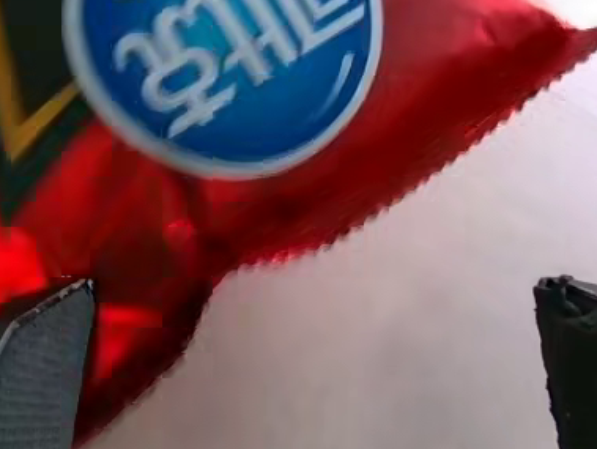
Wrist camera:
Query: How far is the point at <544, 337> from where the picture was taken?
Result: 9.9 cm, roughly.
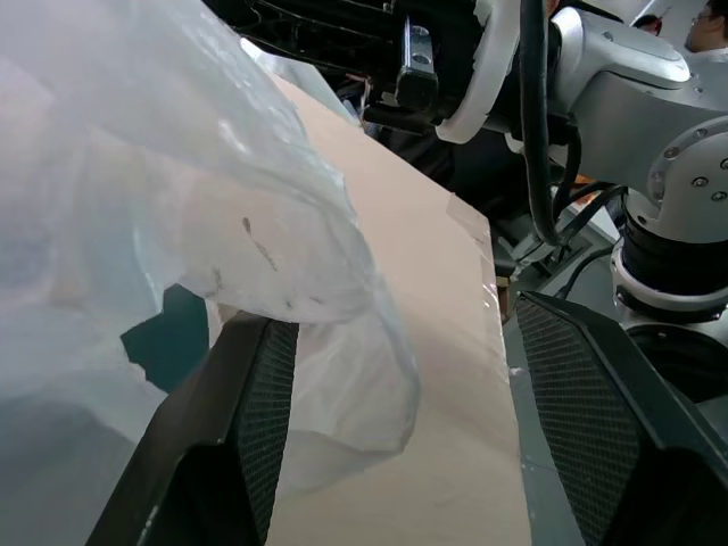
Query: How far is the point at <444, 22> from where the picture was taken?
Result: 13.2 cm, roughly.
